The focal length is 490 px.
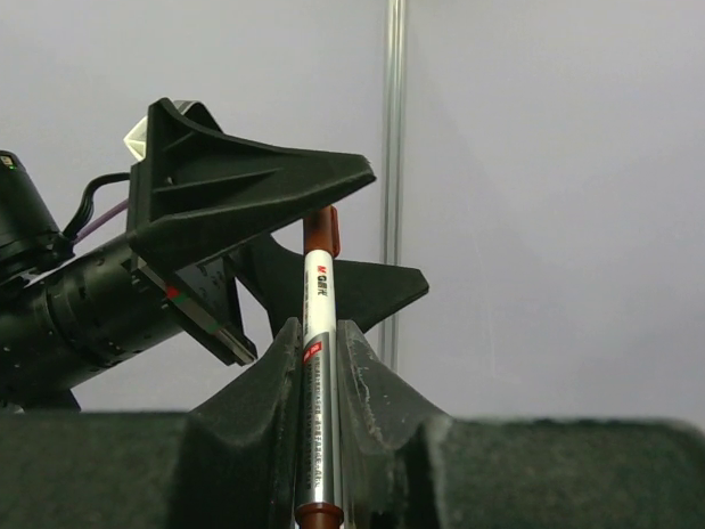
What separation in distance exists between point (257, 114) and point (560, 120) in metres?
0.49

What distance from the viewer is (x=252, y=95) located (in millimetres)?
839

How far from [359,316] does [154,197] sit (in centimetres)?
10.2

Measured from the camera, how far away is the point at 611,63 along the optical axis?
2.312ft

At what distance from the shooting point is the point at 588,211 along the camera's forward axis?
0.73m

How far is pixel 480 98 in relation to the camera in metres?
0.85

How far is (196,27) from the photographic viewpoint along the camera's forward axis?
772 mm

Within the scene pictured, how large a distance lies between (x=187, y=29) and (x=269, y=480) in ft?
2.77

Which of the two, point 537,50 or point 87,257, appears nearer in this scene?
point 87,257

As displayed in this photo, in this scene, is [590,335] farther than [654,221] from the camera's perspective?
Yes

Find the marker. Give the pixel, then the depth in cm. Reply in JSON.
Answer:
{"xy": [318, 300], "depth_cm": 15.2}

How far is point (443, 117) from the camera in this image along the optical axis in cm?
90.8

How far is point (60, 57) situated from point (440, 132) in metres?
0.62

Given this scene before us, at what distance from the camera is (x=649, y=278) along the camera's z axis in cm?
68.2

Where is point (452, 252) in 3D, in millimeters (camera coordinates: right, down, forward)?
(180, -21, 905)

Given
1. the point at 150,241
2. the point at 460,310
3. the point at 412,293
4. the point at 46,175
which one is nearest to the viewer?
the point at 150,241

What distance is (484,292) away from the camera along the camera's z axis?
34.01 inches

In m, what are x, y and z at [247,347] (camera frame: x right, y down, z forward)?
(-0.050, 0.039, 0.231)
